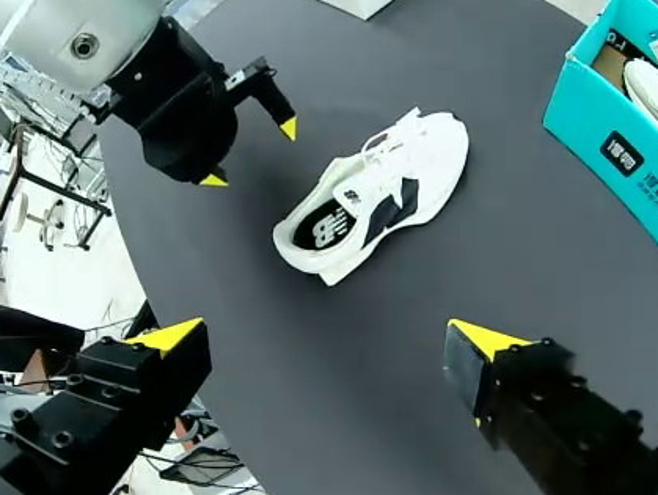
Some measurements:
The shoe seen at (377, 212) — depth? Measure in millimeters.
384 mm

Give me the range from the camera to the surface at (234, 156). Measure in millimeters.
555 mm

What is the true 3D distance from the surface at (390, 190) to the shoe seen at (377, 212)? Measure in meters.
0.03 m

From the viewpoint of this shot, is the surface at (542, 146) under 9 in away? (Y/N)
N

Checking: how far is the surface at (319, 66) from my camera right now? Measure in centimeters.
54 cm

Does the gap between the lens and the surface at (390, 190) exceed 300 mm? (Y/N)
Y

